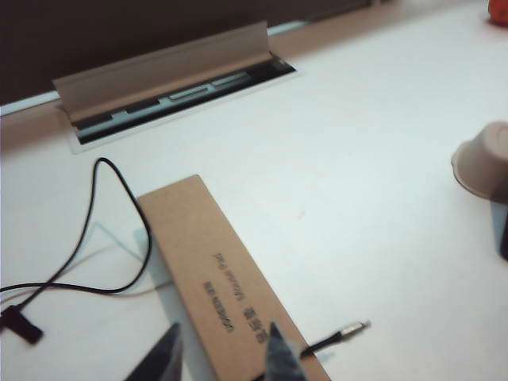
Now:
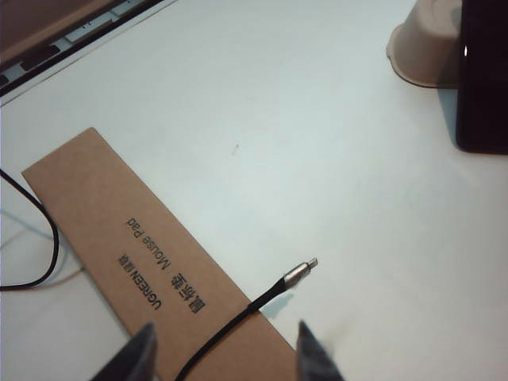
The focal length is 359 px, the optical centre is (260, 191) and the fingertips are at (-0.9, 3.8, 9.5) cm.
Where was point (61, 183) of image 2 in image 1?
[166, 212]
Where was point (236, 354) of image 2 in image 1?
out of view
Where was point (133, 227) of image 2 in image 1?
[219, 260]
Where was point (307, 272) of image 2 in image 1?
[360, 330]
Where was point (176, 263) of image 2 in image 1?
[250, 298]
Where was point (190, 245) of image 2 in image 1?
[263, 286]
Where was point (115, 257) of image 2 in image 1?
[201, 281]
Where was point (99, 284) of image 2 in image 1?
[184, 300]
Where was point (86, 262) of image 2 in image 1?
[177, 279]
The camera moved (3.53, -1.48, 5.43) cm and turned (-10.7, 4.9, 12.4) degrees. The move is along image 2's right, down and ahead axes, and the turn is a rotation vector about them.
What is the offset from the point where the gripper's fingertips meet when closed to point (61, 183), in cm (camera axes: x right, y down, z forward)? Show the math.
Same point in image 1: (166, 212)
Lens distortion: small
Without the rotation = (166, 212) rotated by (10.7, -4.9, -12.4) degrees = (132, 169)
Shift in x = 132 - 61 = 71 px
Pixels from centre = 132 - 260 = -128 px
Depth = (focal length * move right - pixels from centre * move ahead) / shift = (359 * 3.53 - (-128) * 5.43) / 71 = (1267.27 - (-695.04)) / 71 = 1962.31 / 71 = 27.6 cm
Right of the camera = (x - centre x) * depth / focal length = (61 - 260) * 27.6 / 359 = -15.3 cm
Down from the camera = (y - centre y) * depth / focal length = (183 - 191) * 27.6 / 359 = -0.6 cm
From the fingertips = (right, down, depth) - fingertips = (-15.3, -0.6, 27.6) - (-0.9, 3.8, 9.5) = (-14.4, -4.4, 18.1) cm
Between the fingers? no
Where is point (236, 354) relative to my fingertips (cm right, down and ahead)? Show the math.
Same point in image 1: out of view, so can't triangulate
Depth by eye: about 20.5 cm
Right of the camera = (x - centre x) * depth / focal length = (236 - 260) * 20.5 / 359 = -1.4 cm
Down from the camera = (y - centre y) * depth / focal length = (354 - 191) * 20.5 / 359 = 9.3 cm
From the fingertips = (right, down, depth) - fingertips = (-1.4, 9.3, 20.5) - (-0.9, 3.8, 9.5) = (-0.5, 5.5, 11.0) cm
Between the fingers? no
